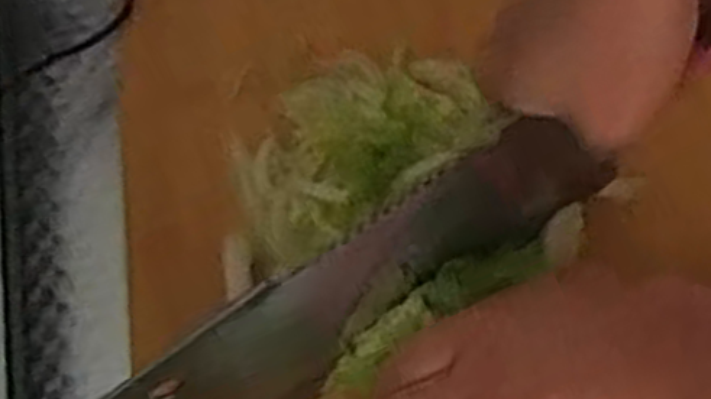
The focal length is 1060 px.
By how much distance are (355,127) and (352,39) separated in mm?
62

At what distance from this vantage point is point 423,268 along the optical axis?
399 millimetres

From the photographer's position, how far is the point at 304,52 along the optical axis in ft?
1.586

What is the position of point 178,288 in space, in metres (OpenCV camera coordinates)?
(-0.076, 0.039, 0.475)

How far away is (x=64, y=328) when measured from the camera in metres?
0.472

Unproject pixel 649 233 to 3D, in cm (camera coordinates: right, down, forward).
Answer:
(12.9, 1.5, 45.3)

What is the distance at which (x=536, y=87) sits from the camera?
1.068 feet

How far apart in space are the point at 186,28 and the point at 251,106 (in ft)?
0.157

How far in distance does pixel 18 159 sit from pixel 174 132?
0.249ft

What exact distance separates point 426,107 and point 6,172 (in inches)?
7.71

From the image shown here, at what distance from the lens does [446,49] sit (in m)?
0.475

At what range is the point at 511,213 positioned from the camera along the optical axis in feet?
1.330

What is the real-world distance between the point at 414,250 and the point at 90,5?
229 millimetres

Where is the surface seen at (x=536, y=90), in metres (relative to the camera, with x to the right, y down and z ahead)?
(0.056, -0.034, 0.326)

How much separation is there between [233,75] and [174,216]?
67mm

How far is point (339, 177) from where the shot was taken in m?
0.425

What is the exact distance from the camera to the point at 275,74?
1.582 ft

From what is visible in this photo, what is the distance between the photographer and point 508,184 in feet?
1.334
